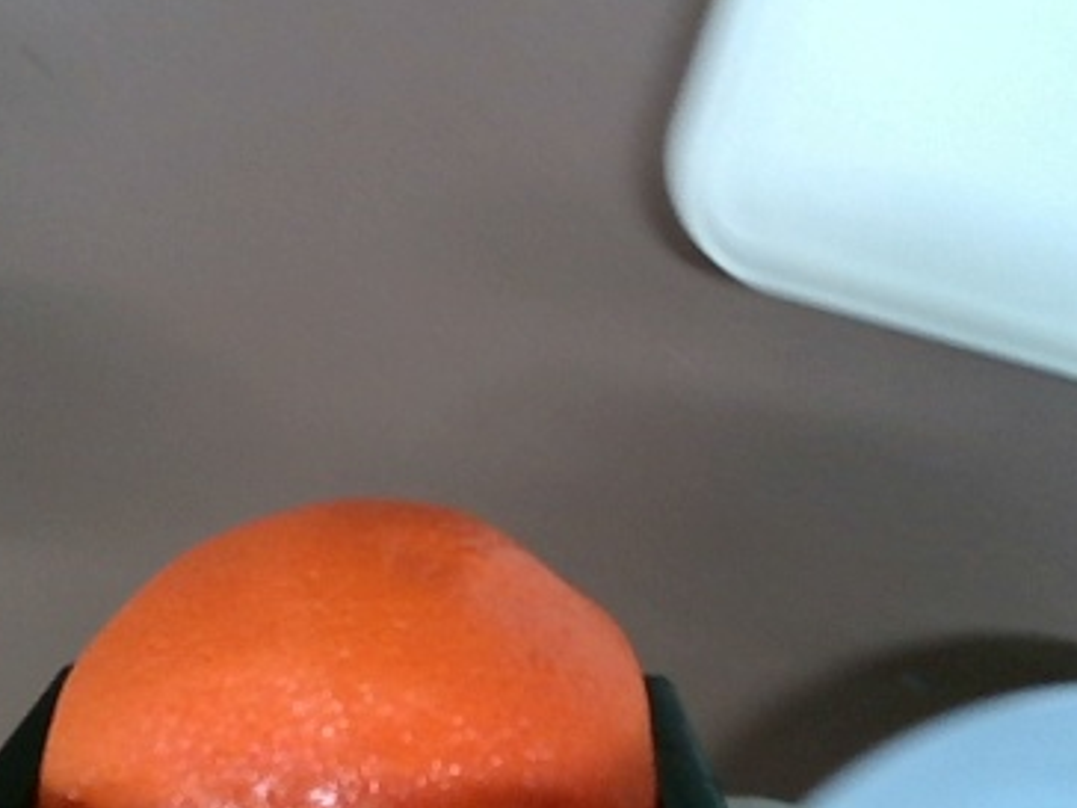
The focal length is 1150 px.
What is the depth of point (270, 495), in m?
0.332
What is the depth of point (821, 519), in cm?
33.8
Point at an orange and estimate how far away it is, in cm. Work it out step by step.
Pixel: (341, 741)
Endpoints: (42, 762), (655, 762)
Span in the image = 655 − 42 = 613 px
Physical span ≈ 6.7 cm
Distance from the camera = focal length × physical span / span in the image = 1150 × 6.7 / 613 = 12.6 cm
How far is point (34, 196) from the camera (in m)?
0.308
